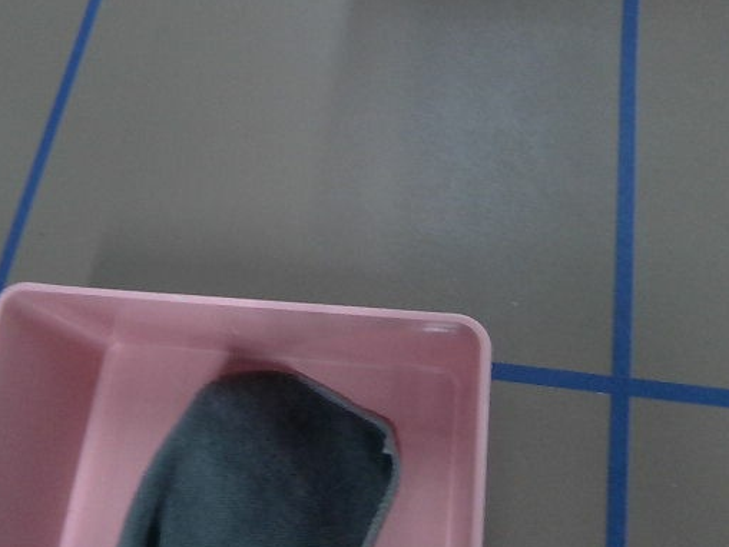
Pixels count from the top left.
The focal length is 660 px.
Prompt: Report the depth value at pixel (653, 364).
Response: Approximately 0.385m.

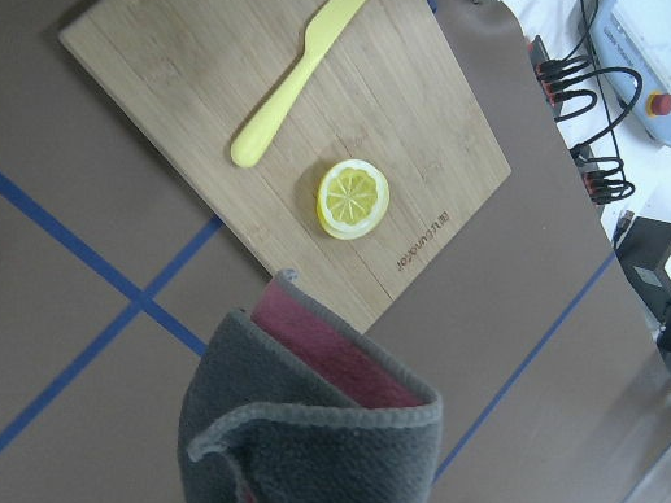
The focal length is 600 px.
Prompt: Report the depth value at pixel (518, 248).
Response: Approximately 0.638m.

